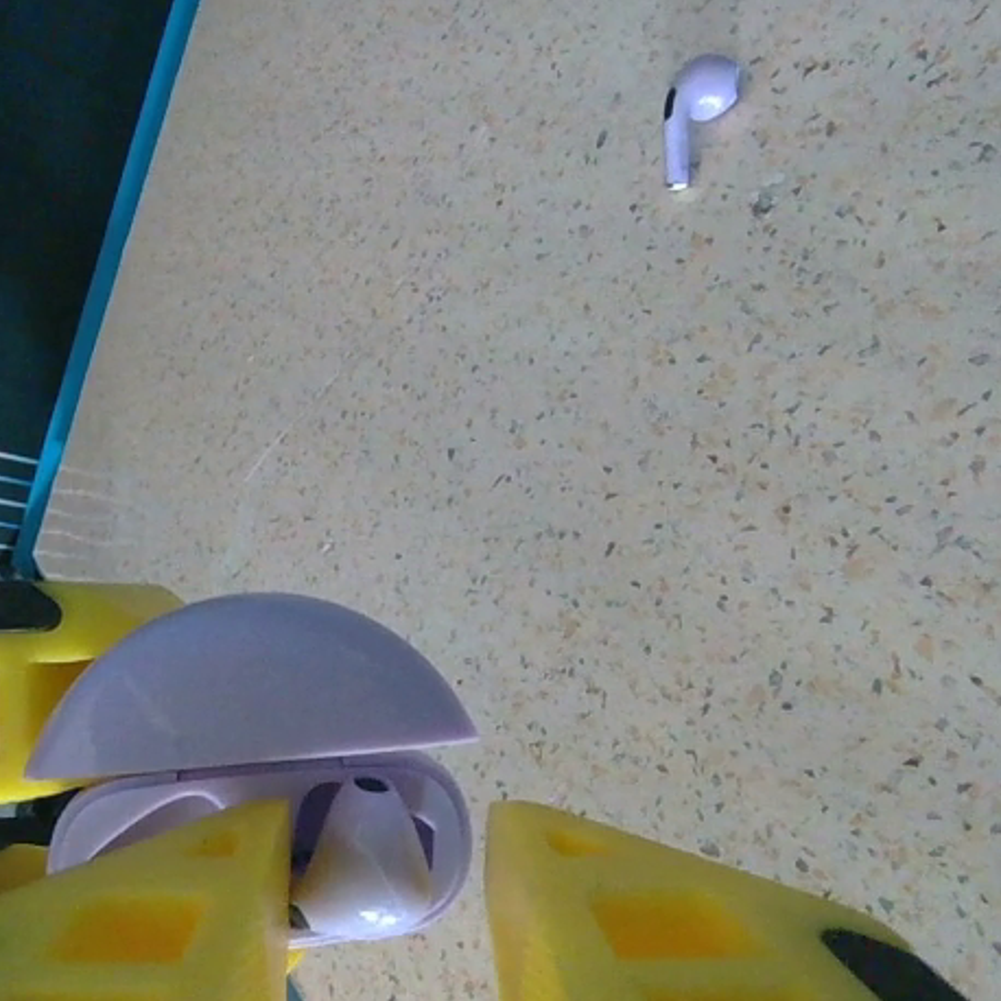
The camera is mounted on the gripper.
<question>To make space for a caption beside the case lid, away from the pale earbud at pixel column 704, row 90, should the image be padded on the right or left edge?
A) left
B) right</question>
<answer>A</answer>
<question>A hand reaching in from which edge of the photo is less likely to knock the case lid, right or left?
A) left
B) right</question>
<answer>B</answer>
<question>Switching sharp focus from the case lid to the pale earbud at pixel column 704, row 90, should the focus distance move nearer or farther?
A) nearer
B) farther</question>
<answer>B</answer>
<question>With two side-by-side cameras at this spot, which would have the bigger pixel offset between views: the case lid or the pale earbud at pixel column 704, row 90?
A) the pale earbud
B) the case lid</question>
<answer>B</answer>
